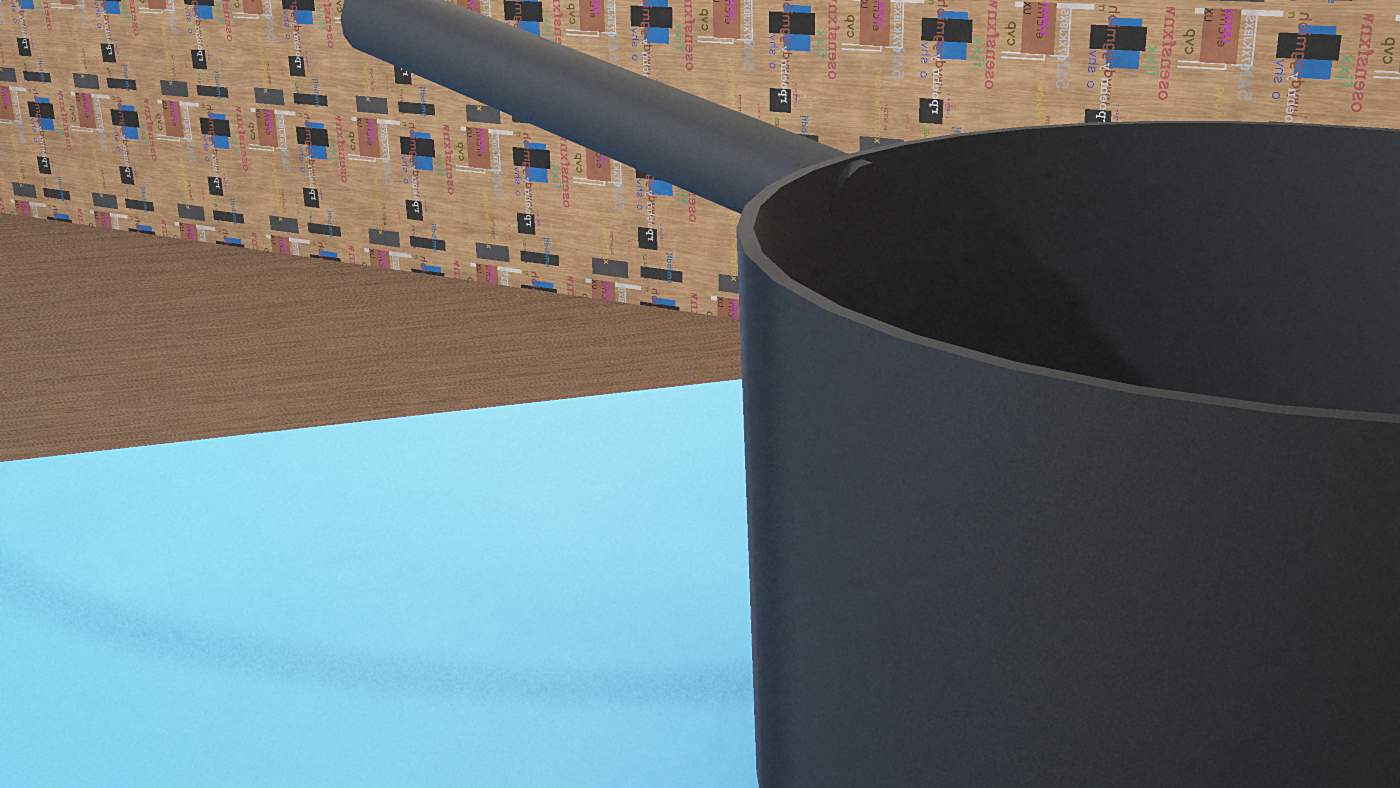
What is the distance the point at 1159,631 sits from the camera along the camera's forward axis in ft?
0.662

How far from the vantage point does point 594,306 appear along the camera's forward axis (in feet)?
10.110

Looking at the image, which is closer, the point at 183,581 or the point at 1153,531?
the point at 1153,531

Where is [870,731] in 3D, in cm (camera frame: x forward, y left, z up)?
(24.4, -2.7, -5.4)

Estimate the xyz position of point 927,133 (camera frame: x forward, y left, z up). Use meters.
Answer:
(2.678, -0.399, 0.457)

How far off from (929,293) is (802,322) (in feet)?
0.427

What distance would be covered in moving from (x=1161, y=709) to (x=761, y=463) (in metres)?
0.085

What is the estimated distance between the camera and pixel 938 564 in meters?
0.221

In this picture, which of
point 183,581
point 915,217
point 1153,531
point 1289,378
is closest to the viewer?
point 1153,531

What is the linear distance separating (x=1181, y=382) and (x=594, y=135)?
0.520 ft

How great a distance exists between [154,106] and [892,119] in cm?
184.3

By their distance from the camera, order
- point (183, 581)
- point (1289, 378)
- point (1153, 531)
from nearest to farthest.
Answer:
1. point (1153, 531)
2. point (1289, 378)
3. point (183, 581)

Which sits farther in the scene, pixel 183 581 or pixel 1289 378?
pixel 183 581

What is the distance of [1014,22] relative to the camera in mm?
2544

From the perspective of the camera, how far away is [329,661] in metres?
0.360

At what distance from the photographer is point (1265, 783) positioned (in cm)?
20.3

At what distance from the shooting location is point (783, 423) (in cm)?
24.9

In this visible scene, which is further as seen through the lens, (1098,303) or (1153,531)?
(1098,303)

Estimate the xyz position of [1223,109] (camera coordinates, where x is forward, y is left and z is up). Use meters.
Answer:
(2.429, -0.833, 0.453)

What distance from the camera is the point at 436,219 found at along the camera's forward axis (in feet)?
10.725

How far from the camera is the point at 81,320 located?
3.055 m

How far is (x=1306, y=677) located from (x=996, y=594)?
4.1cm
